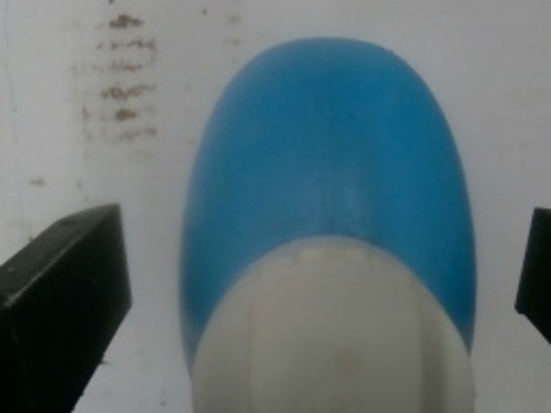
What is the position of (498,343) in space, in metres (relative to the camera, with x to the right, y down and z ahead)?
(0.116, 0.071, 0.241)

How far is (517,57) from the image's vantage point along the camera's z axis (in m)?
0.223

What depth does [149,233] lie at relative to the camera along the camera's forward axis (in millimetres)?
246

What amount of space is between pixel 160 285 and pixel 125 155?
0.070 meters

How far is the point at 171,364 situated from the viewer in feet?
0.837

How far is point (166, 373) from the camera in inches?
10.07

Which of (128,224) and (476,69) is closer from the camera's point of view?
(476,69)

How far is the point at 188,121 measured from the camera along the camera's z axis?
23.7 cm

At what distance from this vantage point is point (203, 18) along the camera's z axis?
0.754 ft

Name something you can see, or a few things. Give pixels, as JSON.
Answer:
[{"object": "blue bottle", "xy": [326, 214]}]

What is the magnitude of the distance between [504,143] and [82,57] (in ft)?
0.703

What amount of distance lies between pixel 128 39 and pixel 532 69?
0.649ft

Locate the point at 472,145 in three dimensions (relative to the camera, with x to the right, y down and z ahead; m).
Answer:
(0.097, -0.030, 0.230)

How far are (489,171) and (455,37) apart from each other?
0.067 m

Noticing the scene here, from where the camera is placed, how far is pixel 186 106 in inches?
9.29

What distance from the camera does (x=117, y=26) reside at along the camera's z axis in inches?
9.18
